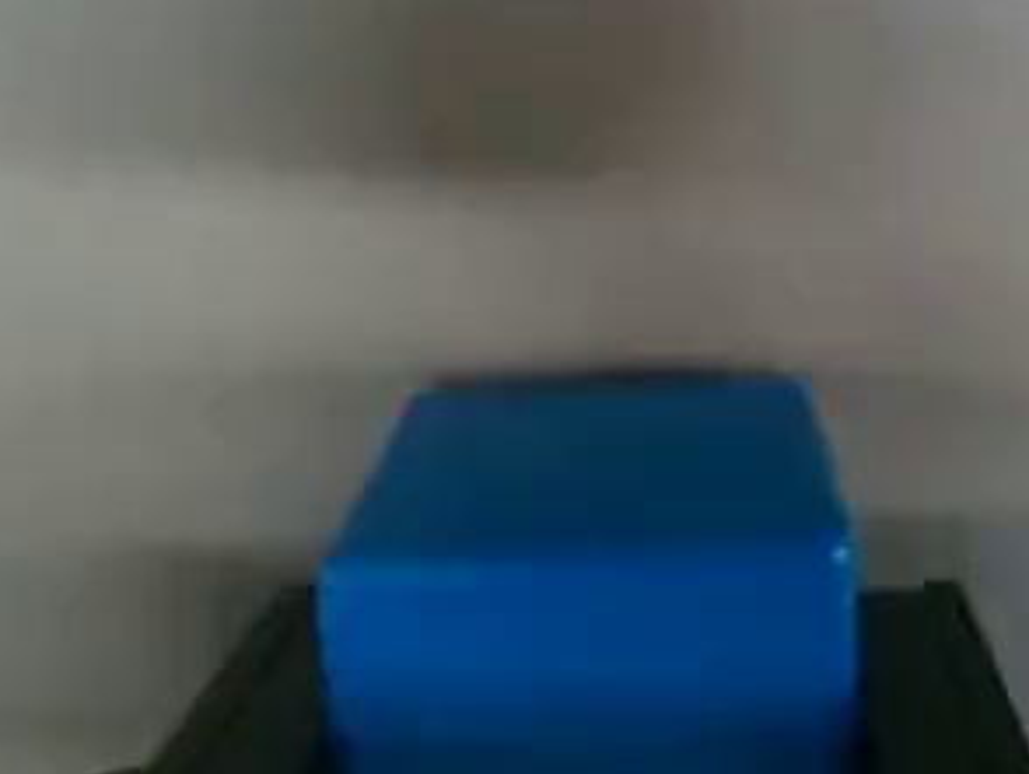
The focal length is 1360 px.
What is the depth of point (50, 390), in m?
0.170
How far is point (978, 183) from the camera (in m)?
0.173
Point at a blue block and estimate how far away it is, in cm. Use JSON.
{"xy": [586, 579], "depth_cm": 11.7}
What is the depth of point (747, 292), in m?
0.174
